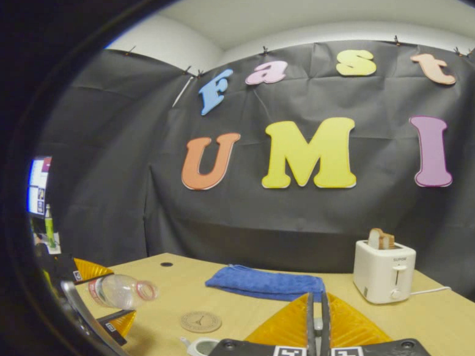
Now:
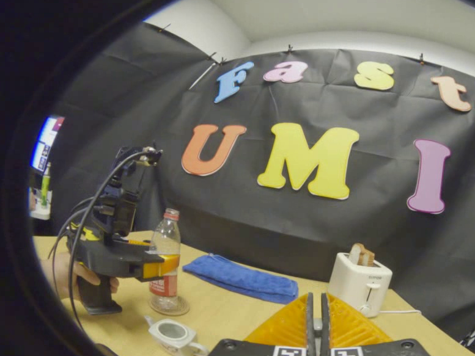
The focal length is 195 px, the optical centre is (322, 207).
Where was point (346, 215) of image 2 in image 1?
[358, 202]
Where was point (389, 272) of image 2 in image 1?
[412, 251]
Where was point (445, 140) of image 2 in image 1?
[439, 114]
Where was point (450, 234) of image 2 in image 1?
[463, 205]
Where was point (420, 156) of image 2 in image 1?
[418, 133]
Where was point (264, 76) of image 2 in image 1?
[246, 81]
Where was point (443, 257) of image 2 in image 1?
[462, 229]
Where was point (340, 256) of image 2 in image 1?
[359, 244]
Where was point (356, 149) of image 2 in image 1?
[354, 136]
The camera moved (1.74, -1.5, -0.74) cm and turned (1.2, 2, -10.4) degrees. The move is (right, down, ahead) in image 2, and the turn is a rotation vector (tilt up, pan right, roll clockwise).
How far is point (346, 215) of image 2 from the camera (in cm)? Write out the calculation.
Same point in image 1: (358, 202)
Lens distortion: small
Without the rotation = (358, 202) rotated by (-1.2, -2, 10.4) degrees = (351, 212)
Disparity in x = 351 − 346 = 5 px, too small to triangulate
Estimated depth ≈ 67.8 cm
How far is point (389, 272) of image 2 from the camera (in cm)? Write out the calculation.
Same point in image 1: (412, 251)
Lens distortion: too large to triangulate
Estimated depth ≈ 44.7 cm
